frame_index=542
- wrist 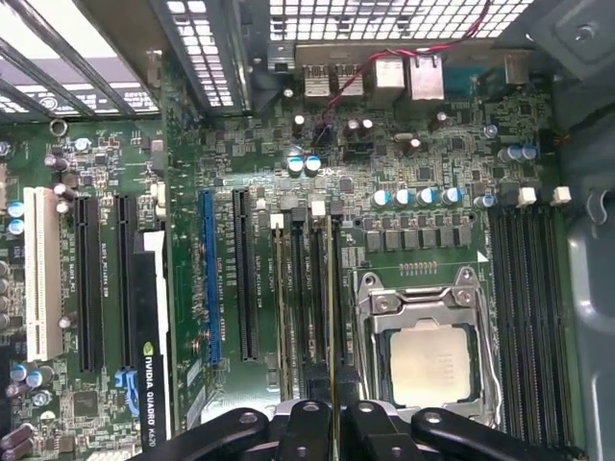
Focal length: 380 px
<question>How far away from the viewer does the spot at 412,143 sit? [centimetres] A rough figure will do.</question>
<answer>The depth is 21 cm.</answer>
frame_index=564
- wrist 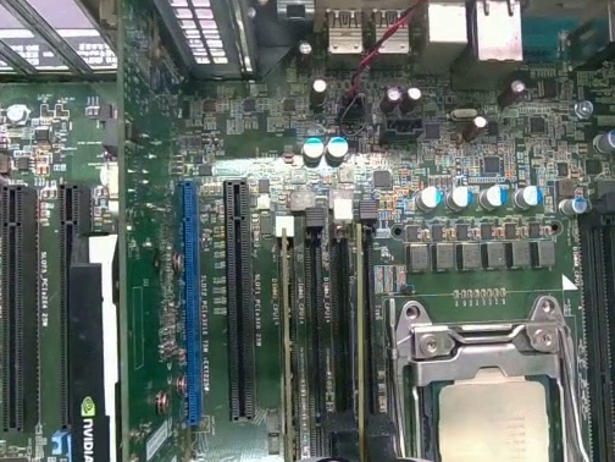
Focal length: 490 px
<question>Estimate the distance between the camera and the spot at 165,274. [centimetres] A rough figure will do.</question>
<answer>15 cm from the camera.</answer>
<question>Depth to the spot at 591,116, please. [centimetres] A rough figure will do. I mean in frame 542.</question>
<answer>Looks like 19 cm.</answer>
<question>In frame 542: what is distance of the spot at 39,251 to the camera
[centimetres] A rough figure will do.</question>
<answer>18 cm or so.</answer>
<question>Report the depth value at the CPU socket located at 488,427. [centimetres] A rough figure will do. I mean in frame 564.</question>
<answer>The camera is 18 cm from the CPU socket located at 488,427.</answer>
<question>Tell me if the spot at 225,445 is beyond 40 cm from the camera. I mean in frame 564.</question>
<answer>no</answer>
